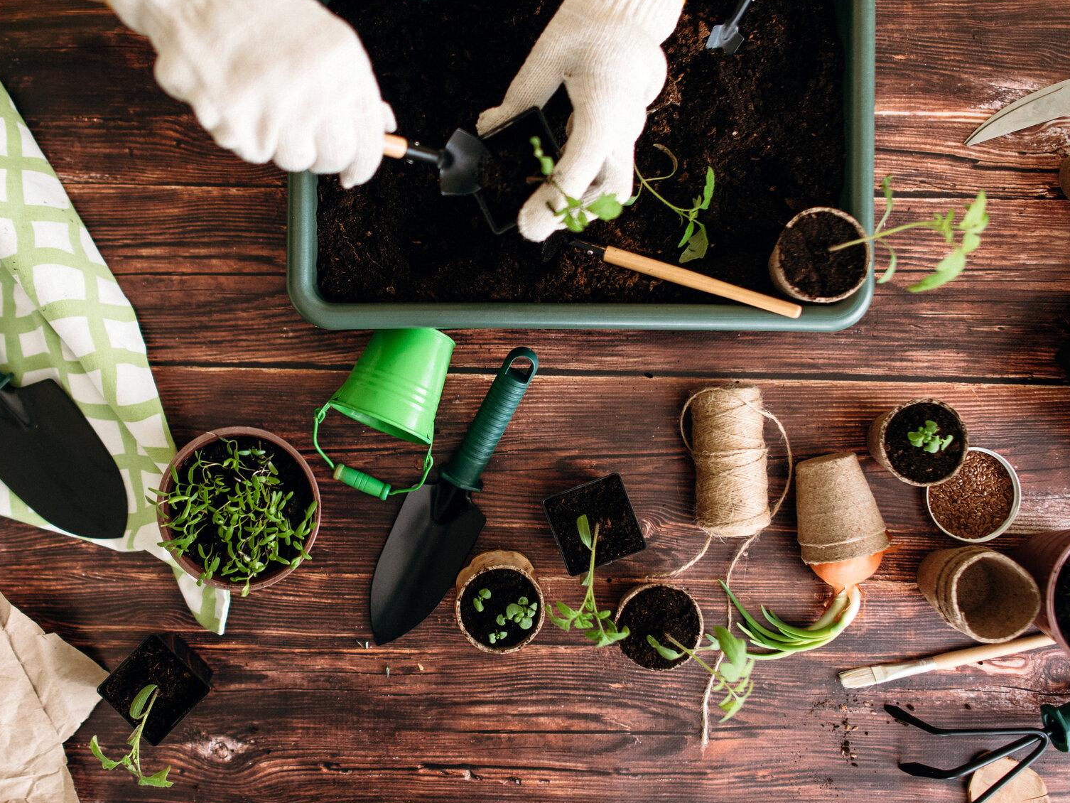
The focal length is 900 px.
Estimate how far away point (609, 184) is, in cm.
60.9
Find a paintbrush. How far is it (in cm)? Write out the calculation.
Location: (938, 660)
Opposite edges: (840, 682), (1050, 638)
Size in the image = √((1050 − 840)² + (682 − 638)²) = 215 px
True size ≈ 16.2 cm
Depth = focal length × true size ÷ size in the image = 900 × 16.2 ÷ 215 = 67.8 cm
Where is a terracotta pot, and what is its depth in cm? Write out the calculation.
Location: (190, 452)
Opposite edges: (218, 428), (260, 588)
Size in the image = √((260 − 218)² + (588 − 428)²) = 165 px
True size ≈ 11.8 cm
Depth = focal length × true size ÷ size in the image = 900 × 11.8 ÷ 165 = 64.4 cm
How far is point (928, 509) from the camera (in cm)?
68.8
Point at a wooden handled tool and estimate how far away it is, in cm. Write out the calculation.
Location: (687, 277)
Opposite edges: (570, 241), (799, 313)
Size in the image = √((799 − 570)² + (313 − 241)²) = 240 px
True size ≈ 16.2 cm
Depth = focal length × true size ÷ size in the image = 900 × 16.2 ÷ 240 = 60.8 cm
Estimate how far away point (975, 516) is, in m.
0.678
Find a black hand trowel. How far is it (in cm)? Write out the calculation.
Location: (442, 517)
Opposite edges: (379, 642), (526, 348)
Size in the image = √((526 − 379)² + (642 − 348)²) = 329 px
True size ≈ 25.3 cm
Depth = focal length × true size ÷ size in the image = 900 × 25.3 ÷ 329 = 69.2 cm
